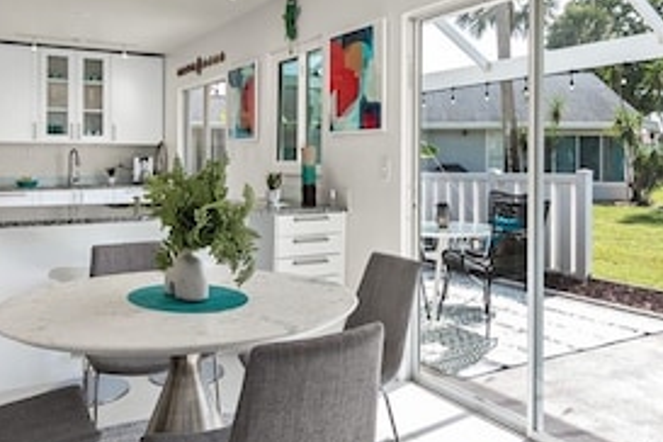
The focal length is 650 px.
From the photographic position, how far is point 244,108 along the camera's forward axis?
17.9ft

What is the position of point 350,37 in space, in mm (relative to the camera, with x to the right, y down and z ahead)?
(120, -1135, 3908)

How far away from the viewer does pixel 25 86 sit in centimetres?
665

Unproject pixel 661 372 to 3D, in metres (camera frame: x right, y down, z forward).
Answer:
(1.66, 0.75, 3.29)

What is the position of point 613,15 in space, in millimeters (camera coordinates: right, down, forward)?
(1186, -870, 2656)

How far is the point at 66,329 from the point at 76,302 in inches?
14.4

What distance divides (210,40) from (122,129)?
70.1 inches

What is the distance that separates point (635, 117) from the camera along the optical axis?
2.66 meters

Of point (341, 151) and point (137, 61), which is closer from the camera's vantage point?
point (341, 151)

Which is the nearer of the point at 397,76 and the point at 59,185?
the point at 397,76

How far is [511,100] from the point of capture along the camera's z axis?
10.0ft

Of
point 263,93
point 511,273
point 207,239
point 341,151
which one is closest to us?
point 207,239

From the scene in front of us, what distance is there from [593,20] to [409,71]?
3.55 ft

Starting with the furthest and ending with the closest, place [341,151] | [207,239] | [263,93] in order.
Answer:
[263,93] → [341,151] → [207,239]

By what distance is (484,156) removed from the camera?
3.24m

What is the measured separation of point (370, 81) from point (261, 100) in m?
1.57

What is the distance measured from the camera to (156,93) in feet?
24.1

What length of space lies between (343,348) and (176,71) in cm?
625

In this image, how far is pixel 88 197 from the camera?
6768 millimetres

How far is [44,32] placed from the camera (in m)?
6.25

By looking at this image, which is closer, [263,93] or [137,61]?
[263,93]

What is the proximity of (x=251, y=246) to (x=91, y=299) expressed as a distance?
1.78 feet

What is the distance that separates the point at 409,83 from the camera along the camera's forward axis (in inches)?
139
